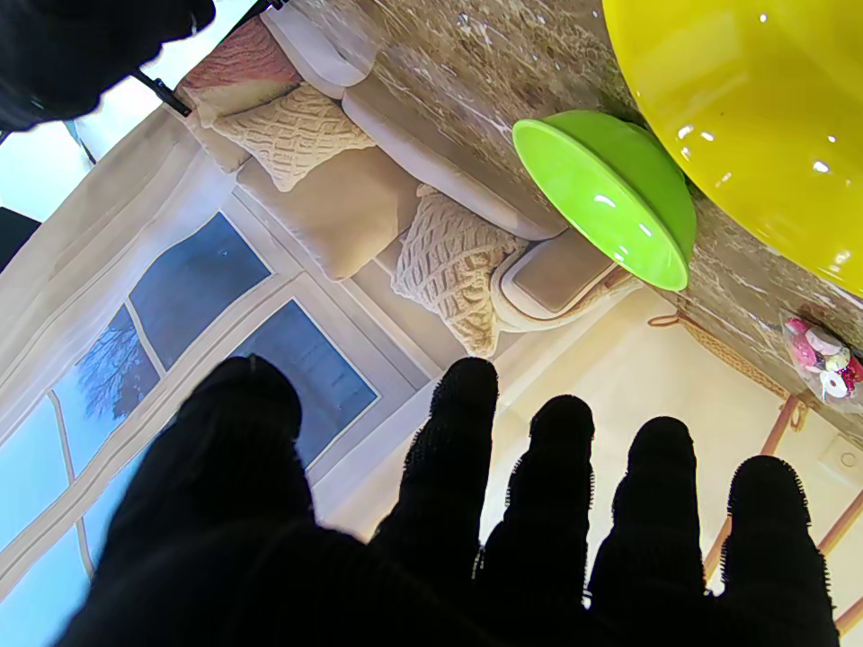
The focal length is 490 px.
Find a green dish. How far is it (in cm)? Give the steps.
Position in the image: (602, 169)
Endpoints: (549, 117), (689, 257)
Size in pixels = sqrt((689 - 549)^2 + (257 - 117)^2) = 198 px
True size ≈ 10.9 cm
Depth = focal length * true size / size in pixels = 490 * 10.9 / 198 = 27.0 cm
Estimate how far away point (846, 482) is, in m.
0.50
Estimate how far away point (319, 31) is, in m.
0.79
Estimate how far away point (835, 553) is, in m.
0.48
